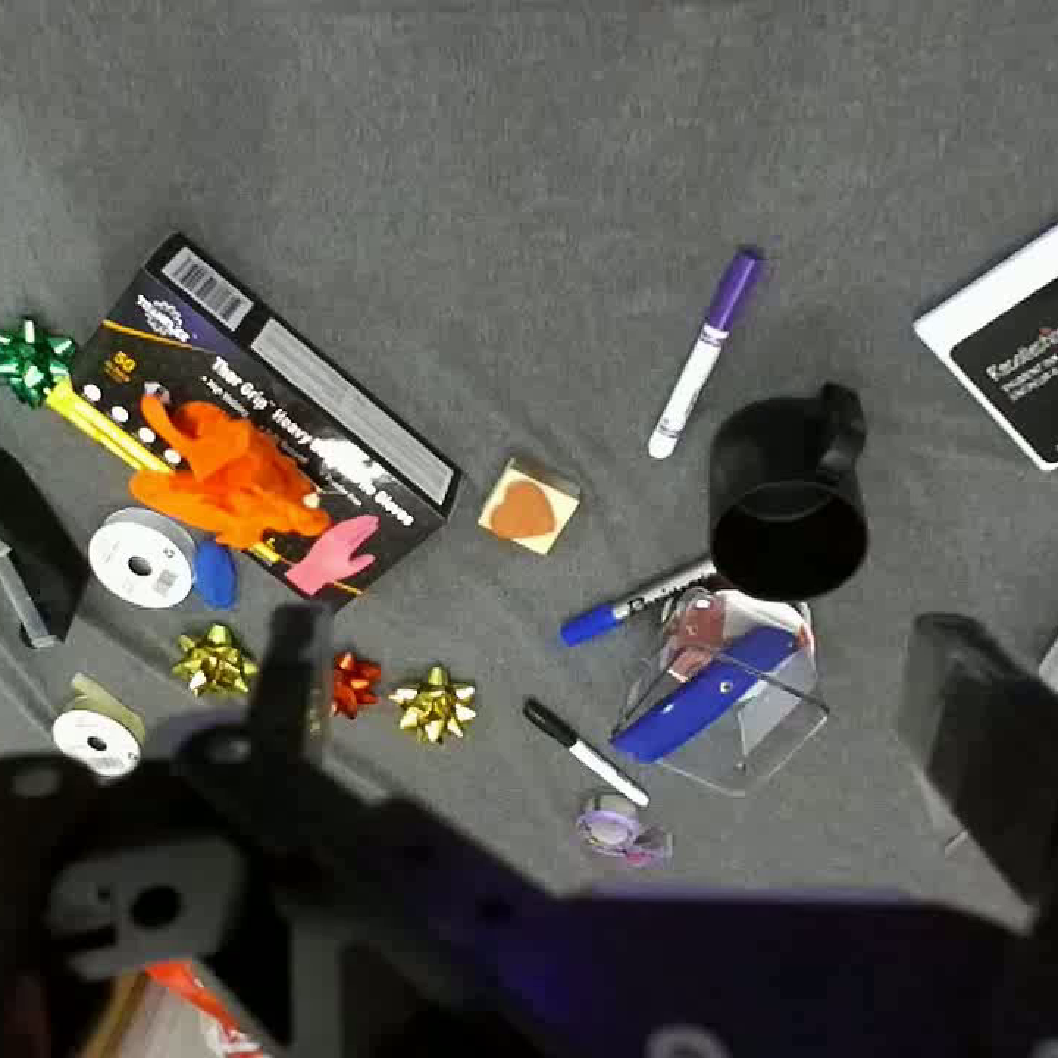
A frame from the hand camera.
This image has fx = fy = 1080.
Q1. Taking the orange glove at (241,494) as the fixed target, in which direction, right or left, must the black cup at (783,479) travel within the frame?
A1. left

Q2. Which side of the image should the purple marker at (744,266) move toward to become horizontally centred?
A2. left

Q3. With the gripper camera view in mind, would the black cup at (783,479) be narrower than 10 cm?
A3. Yep

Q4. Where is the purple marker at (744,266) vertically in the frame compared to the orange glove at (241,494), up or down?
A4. up

